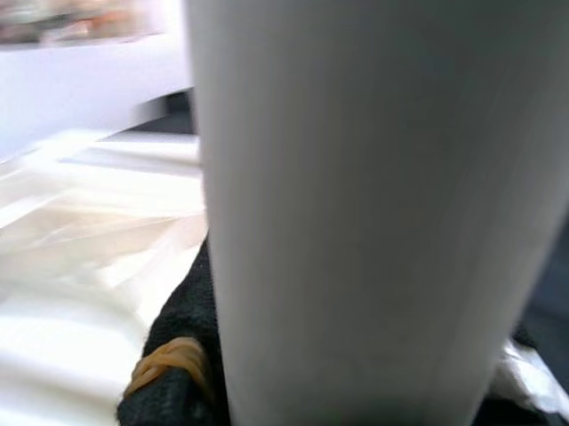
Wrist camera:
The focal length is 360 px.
Please report the distance between the lens and point (383, 136). In metres, please. No need to be exact. Reply in plain English.
It's about 0.04 m away.
i need the depth for point (190, 337)
In metres, please. No need to be exact. Reply in plain English.
Around 0.07 m.
Compute the depth of point (465, 317) in camera coordinates. In metres, please. No need to be exact. Reply in plain English.
Maybe 0.06 m.
